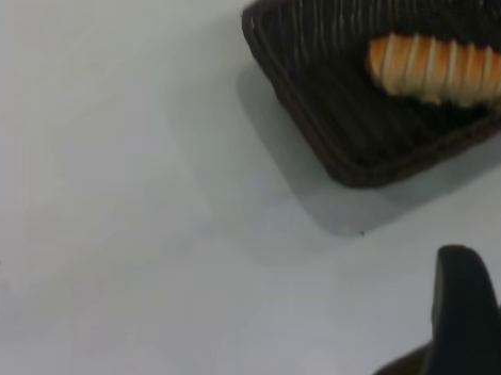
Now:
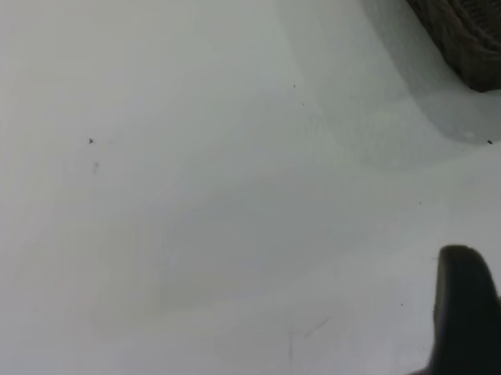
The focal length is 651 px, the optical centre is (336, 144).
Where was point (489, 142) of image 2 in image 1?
[362, 233]
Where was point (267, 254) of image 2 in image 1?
[172, 356]
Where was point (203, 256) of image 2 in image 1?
[113, 364]
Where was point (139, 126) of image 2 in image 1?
[45, 244]
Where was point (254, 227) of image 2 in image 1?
[159, 332]
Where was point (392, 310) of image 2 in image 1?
out of view
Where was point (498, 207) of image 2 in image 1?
[371, 292]
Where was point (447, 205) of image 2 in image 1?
[328, 294]
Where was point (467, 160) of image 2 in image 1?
[344, 252]
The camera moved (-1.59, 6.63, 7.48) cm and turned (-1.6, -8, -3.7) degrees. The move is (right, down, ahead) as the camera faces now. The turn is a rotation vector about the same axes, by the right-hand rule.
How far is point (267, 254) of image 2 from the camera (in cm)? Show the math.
Same point in image 1: (172, 356)
Lens distortion: small
Without the rotation = (172, 356) rotated by (1.6, 8, 3.7) degrees = (255, 323)
Disparity in y = 323 - 254 = 69 px
Pixels from centre = 323 - 144 = 179 px
Depth = (focal length · move down - pixels from centre · move ahead) / disparity = (651 · 6.63 - 179 · 7.48) / 69 = (4316.13 - 1338.92) / 69 = 2977.21 / 69 = 43.1 cm
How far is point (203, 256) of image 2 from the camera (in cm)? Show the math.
Same point in image 1: (113, 364)
Lens distortion: small
Without the rotation = (113, 364) rotated by (1.6, 8, 3.7) degrees = (200, 325)
Disparity in y = 325 - 256 = 69 px
Pixels from centre = 325 - 144 = 181 px
Depth = (focal length · move down - pixels from centre · move ahead) / disparity = (651 · 6.63 - 181 · 7.48) / 69 = (4316.13 - 1353.88) / 69 = 2962.25 / 69 = 42.9 cm
